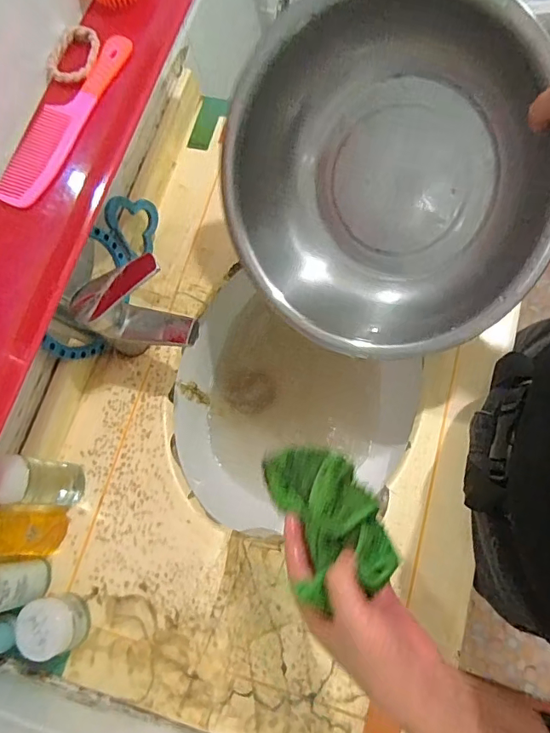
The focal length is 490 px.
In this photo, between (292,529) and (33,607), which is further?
(33,607)

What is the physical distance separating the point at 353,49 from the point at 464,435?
1.401 ft

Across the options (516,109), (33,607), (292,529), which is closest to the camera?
(292,529)

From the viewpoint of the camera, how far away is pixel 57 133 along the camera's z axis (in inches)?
18.30

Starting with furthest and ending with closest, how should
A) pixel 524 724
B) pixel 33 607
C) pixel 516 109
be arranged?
1. pixel 33 607
2. pixel 516 109
3. pixel 524 724

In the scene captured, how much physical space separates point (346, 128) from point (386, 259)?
153 millimetres

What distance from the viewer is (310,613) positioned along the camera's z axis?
0.337 meters

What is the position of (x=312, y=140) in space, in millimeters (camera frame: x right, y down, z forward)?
(44, -258, 557)

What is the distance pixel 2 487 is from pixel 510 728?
46.3 cm

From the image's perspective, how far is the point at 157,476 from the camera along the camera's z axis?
0.601 meters

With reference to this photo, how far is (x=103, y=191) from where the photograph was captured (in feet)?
1.906

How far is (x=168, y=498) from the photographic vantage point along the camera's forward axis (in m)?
0.590

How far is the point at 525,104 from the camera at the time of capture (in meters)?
0.435

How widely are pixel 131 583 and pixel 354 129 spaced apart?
577 millimetres

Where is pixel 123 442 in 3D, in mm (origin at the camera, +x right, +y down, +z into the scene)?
(-190, 95, 621)

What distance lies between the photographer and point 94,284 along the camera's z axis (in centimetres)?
54.5

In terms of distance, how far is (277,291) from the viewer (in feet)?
1.896

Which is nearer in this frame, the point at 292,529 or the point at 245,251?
the point at 292,529

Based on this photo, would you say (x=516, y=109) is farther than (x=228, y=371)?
No

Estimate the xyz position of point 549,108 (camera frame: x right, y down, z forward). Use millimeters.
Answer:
(213, -200, 368)

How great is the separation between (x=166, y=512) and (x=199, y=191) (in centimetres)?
44.4

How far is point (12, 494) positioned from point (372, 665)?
380mm

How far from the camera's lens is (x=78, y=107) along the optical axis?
462mm
